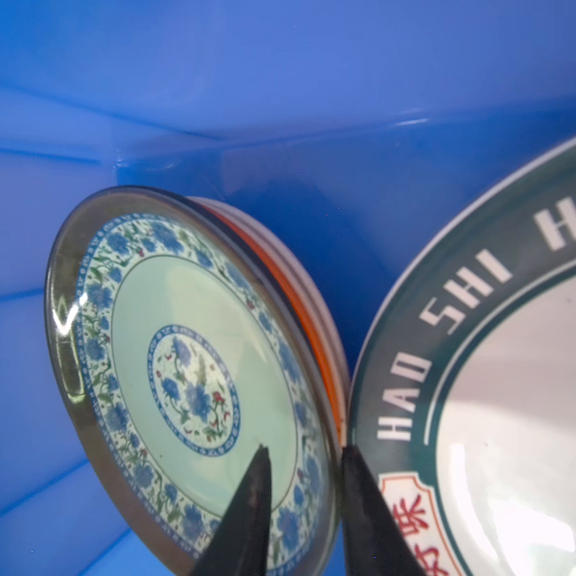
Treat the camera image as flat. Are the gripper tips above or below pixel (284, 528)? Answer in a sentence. The gripper tips appear above pixel (284, 528) in the camera image.
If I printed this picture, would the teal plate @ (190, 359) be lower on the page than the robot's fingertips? No.
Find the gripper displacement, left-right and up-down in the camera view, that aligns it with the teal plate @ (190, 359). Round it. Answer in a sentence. Lining up the fingers on the teal plate @ (190, 359) means moving them 2 inches to the left and 0 inches up.
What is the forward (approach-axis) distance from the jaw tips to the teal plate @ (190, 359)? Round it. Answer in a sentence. The fingertips would come level with the teal plate @ (190, 359) after a forward move of 2 inches.
